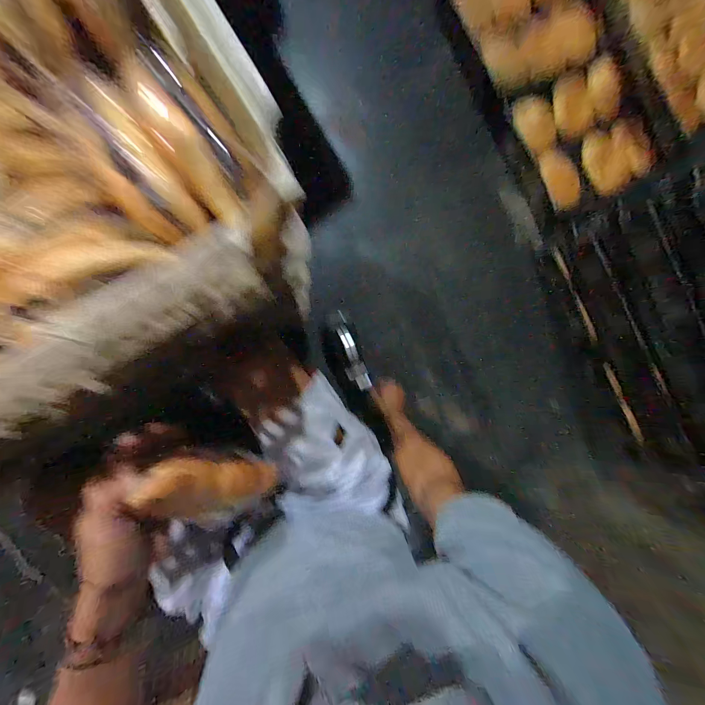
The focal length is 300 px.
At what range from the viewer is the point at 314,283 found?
718mm

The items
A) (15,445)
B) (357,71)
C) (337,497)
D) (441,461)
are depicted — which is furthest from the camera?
(357,71)

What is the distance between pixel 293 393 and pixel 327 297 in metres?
0.384

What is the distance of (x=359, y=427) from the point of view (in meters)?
0.486

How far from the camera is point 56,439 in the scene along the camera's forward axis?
0.264m

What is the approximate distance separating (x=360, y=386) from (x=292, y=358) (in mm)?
377

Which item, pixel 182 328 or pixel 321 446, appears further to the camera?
pixel 321 446

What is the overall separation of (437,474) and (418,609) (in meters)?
0.249

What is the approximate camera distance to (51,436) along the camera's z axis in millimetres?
260

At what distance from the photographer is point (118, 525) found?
0.778ft

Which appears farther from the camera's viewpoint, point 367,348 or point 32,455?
point 367,348

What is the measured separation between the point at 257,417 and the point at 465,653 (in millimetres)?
293

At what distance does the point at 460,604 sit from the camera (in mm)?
222

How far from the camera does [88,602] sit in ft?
0.759

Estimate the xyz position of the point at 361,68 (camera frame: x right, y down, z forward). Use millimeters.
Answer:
(17, -557, 587)

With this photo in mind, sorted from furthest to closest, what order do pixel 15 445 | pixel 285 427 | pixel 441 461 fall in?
pixel 441 461
pixel 285 427
pixel 15 445

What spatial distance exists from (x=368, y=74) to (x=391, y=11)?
0.091 metres

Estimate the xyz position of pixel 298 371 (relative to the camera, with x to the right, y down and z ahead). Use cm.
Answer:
(-7.2, 2.6, 40.1)

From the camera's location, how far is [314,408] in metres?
0.409

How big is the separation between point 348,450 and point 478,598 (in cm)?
24.1

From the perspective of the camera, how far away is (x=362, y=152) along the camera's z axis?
2.034 ft

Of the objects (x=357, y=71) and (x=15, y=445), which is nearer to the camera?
(x=15, y=445)

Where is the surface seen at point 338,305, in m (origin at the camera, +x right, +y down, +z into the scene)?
(-0.035, -0.114, 0.729)
